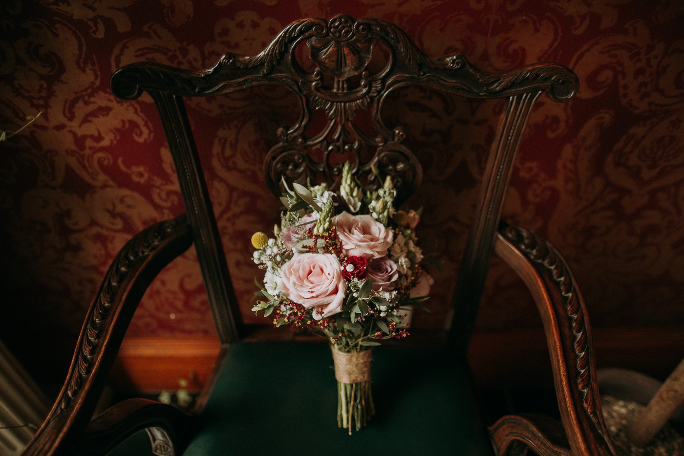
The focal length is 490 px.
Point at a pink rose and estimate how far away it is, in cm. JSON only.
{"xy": [314, 283], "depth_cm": 55.1}
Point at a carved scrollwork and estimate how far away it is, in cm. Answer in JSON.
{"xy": [340, 90], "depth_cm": 63.8}
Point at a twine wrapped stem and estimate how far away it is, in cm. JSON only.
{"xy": [353, 388], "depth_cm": 66.4}
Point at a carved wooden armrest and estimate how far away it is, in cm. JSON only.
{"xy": [107, 331], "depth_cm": 58.9}
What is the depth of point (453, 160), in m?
0.828
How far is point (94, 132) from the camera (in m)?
0.798
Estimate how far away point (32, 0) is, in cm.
69.0
